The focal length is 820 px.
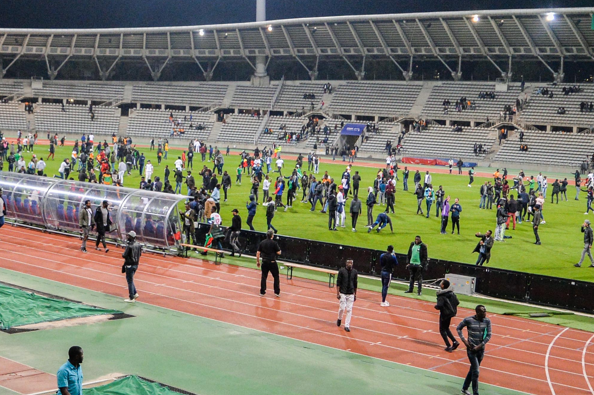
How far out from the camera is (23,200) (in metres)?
27.7

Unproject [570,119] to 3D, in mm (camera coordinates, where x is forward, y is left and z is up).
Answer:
(68092, -20597, 6202)

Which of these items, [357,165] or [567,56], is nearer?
[357,165]

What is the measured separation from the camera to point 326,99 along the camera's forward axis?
257 feet

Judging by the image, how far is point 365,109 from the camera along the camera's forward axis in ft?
247

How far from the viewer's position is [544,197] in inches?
1755

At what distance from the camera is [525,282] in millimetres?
22836

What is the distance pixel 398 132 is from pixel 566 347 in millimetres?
52237

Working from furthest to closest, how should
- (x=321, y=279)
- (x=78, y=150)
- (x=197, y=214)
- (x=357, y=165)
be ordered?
(x=357, y=165) > (x=78, y=150) > (x=197, y=214) > (x=321, y=279)

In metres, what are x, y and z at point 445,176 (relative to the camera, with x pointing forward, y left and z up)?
(53.08, -8.83, 1.39)

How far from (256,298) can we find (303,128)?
173ft

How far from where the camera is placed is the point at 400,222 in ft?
116

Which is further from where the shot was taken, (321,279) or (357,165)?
(357,165)

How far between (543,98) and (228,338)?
59.9 m

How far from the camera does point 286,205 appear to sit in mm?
37770

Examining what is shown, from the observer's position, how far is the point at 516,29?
71.0m

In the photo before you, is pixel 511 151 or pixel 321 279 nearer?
pixel 321 279

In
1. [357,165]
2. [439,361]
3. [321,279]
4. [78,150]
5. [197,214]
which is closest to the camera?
[439,361]

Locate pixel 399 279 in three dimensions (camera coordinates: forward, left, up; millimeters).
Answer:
(24195, -2750, -2269)

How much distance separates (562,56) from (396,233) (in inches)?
1761

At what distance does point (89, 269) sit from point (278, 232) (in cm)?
1028

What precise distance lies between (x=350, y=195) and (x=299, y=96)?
46435 millimetres

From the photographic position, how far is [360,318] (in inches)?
780
